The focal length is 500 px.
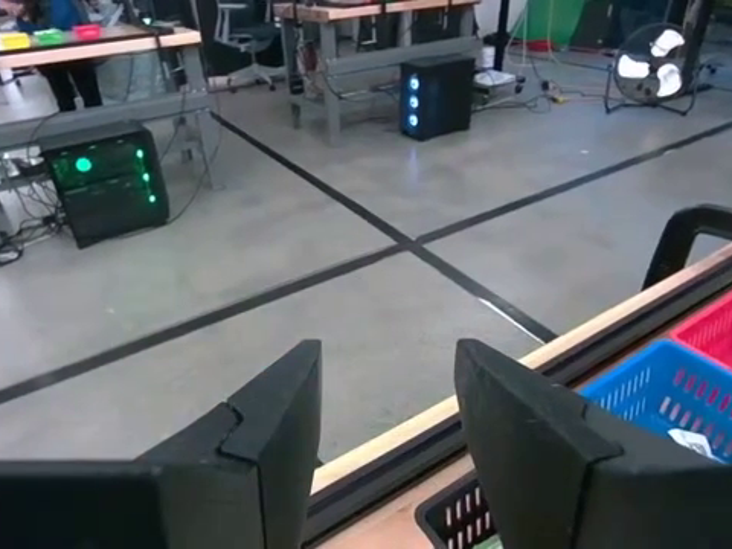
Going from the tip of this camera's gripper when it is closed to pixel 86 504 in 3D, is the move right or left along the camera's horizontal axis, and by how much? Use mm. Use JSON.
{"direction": "left", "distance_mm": 26}

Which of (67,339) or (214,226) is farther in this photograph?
(214,226)

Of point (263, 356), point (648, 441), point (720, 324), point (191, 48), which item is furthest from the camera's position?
point (191, 48)

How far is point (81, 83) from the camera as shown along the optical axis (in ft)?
8.211

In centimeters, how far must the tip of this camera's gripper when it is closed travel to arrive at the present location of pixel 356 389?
145.6

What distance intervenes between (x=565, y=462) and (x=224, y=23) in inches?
192.29

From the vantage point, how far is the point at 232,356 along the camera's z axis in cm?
167.4

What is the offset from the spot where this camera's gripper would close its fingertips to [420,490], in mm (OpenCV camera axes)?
(28, 114, 198)

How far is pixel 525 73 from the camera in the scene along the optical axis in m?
4.559

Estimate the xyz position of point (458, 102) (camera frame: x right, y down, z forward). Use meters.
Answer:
(0.631, -1.178, 3.426)

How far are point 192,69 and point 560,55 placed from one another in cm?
388.9

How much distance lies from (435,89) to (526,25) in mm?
2334

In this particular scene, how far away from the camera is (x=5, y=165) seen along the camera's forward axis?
8.280ft

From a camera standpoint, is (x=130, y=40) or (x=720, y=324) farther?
(x=130, y=40)

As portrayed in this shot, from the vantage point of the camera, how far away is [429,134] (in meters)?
3.438

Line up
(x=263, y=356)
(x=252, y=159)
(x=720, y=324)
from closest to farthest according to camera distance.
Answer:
(x=720, y=324) < (x=263, y=356) < (x=252, y=159)

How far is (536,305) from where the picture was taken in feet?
6.042

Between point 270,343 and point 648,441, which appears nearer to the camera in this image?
point 648,441

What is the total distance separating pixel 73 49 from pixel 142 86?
0.469m

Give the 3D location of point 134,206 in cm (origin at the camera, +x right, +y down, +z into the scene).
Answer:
(-118.8, -34.8, 248.8)

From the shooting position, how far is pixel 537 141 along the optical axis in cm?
330.2

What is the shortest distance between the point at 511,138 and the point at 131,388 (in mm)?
2808

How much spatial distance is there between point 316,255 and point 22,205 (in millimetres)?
1813

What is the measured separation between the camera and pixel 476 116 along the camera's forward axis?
379.0 centimetres

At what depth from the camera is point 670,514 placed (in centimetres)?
4.7

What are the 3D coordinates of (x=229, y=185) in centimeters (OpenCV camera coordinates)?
(-81.3, -53.0, 291.3)

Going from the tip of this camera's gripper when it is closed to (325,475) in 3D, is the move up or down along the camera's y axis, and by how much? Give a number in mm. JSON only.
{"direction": "down", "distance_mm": 105}
